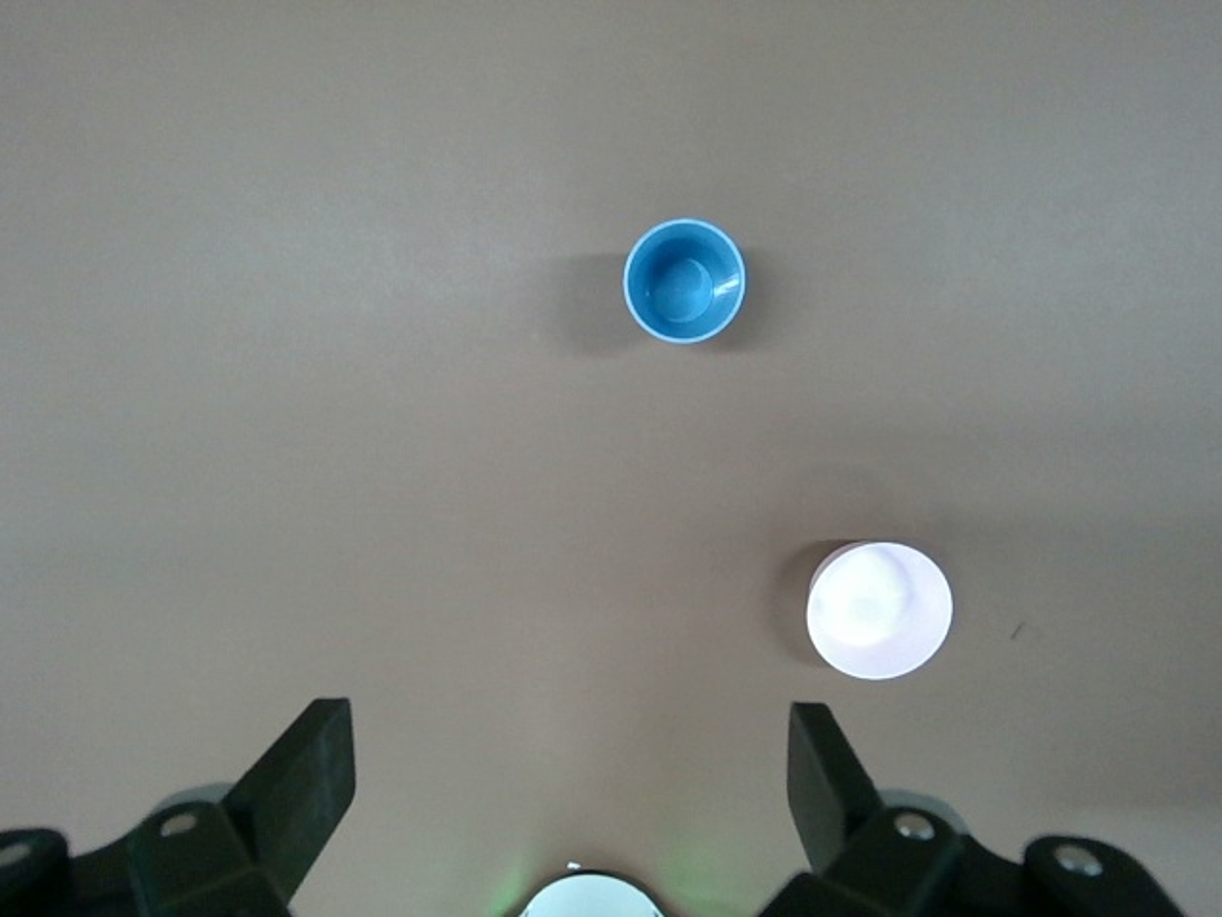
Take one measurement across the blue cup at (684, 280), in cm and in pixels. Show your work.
Physical size ≈ 9.4 cm
Edges: (642, 238), (727, 323)
Size in the image = √((727 - 642)² + (323 - 238)²) = 120 px
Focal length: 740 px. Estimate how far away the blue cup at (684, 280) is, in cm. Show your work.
Depth = focal length × physical size / size in the image = 740 × 9.4 / 120 = 58.0 cm
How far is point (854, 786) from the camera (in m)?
0.117
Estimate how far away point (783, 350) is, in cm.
61.2
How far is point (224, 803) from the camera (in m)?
0.115
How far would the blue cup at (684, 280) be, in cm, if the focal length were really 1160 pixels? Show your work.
Depth = focal length × physical size / size in the image = 1160 × 9.4 / 120 = 90.9 cm
